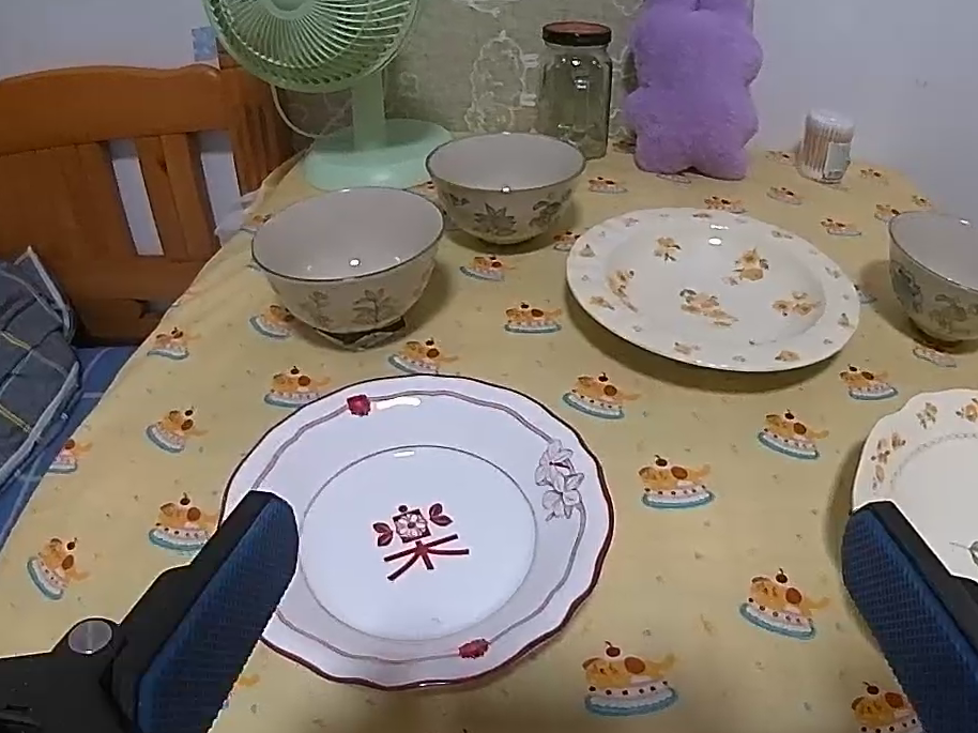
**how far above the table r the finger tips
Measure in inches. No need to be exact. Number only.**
6

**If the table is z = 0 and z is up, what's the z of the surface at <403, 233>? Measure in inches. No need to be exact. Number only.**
2

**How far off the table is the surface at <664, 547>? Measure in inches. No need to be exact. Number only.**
0

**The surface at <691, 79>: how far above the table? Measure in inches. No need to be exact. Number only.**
4

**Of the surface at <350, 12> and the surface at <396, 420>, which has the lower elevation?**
surface at <396, 420>

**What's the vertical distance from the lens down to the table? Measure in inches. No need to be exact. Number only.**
10

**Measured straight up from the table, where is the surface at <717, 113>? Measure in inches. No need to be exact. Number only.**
3

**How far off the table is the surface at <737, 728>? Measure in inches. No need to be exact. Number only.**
0

